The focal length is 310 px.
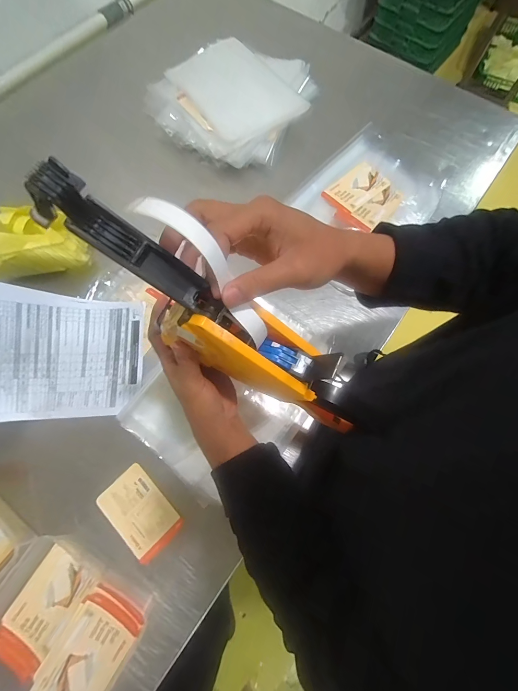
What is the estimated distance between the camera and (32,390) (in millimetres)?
548

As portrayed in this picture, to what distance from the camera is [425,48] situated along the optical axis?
1877mm

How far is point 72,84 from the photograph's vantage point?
96.2 cm

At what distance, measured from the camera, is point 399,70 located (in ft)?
2.64

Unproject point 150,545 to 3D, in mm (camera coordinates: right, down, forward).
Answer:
(-166, 310, 482)

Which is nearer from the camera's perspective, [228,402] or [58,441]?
[228,402]

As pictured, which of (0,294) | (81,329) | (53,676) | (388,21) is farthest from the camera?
(388,21)

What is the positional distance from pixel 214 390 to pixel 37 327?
1.391 feet

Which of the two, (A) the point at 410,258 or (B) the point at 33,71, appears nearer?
(A) the point at 410,258

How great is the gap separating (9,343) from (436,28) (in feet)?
8.47

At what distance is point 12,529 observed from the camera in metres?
0.47

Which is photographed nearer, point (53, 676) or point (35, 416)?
point (53, 676)

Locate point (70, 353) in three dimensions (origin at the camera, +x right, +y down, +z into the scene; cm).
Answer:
(-34.1, 1.6, 57.7)

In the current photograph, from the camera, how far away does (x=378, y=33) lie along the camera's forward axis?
1861 mm

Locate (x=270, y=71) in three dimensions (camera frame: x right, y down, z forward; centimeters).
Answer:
(3.0, -63.3, 72.0)

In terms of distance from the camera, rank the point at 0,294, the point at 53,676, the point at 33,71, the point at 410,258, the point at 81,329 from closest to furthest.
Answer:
the point at 410,258, the point at 53,676, the point at 0,294, the point at 81,329, the point at 33,71

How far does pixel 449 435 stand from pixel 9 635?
2.123 feet

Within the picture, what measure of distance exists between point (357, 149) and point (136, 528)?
84.1 centimetres

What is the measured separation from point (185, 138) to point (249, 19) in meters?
0.61

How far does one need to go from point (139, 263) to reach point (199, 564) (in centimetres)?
47.3

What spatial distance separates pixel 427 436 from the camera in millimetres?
348

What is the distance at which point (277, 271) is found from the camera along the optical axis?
22.6 centimetres

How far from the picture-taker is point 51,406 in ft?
1.81
